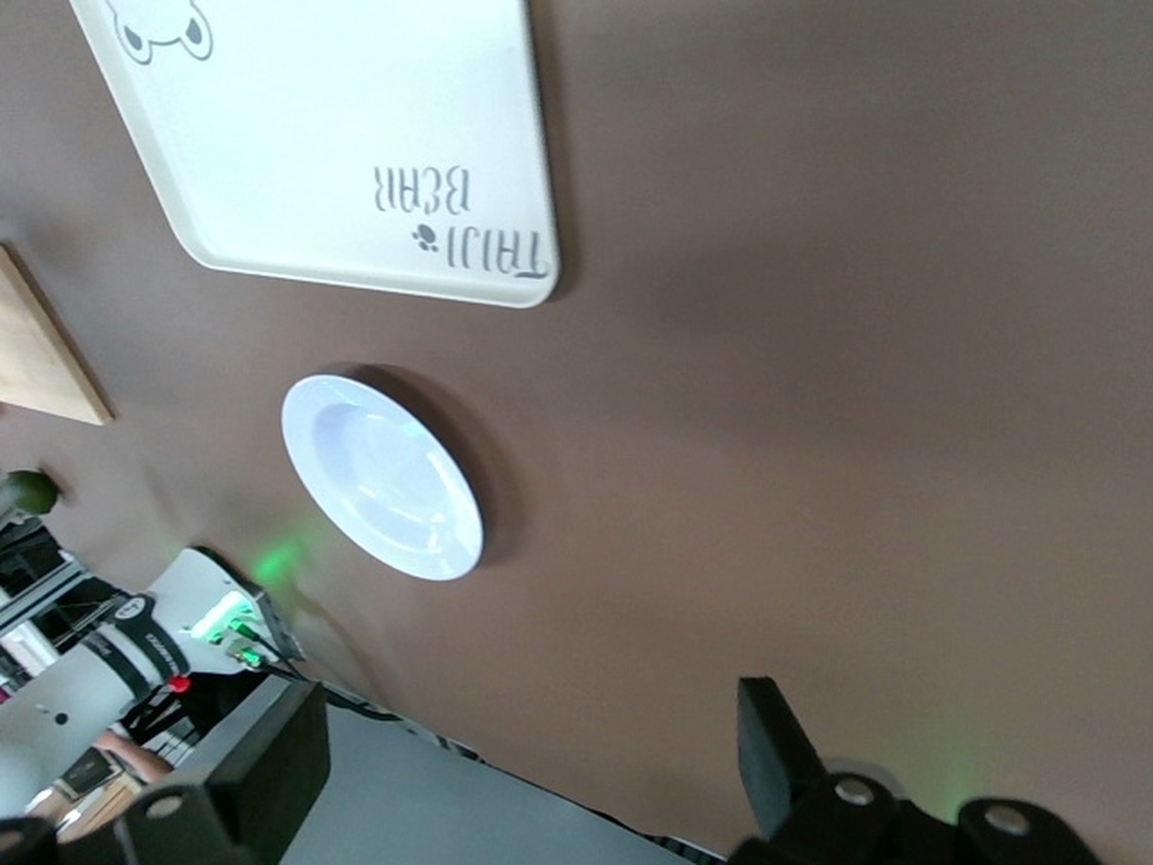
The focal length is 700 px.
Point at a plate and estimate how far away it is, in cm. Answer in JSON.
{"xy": [382, 476], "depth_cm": 65.1}
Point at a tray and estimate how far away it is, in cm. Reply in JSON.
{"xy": [344, 146], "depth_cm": 45.8}
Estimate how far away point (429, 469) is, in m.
0.602
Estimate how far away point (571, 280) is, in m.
0.432
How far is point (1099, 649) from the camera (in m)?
0.392
